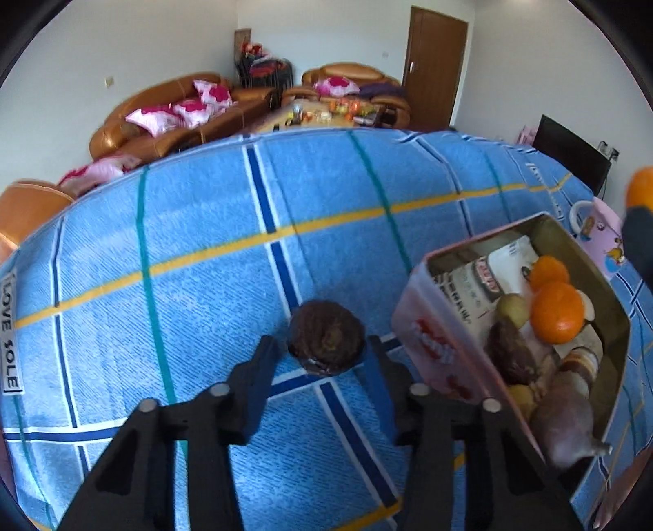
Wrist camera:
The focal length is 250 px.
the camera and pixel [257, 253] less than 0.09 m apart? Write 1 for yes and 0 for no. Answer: 0
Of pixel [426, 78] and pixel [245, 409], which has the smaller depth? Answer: Pixel [245, 409]
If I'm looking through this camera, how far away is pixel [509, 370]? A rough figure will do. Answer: 0.1 m
